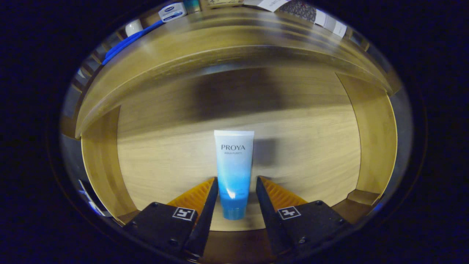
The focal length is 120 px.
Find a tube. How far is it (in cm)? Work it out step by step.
Location: (233, 196)
Opposite edges: (217, 174), (250, 175)
Apparent span = √((250 - 217)² + (175 - 174)²) = 33 px
Real span ≈ 3.1 cm
Distance = focal length × real span / apparent span = 120 × 3.1 / 33 = 11.3 cm
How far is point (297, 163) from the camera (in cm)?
12.4
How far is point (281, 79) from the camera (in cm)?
12.6
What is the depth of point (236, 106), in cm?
13.0
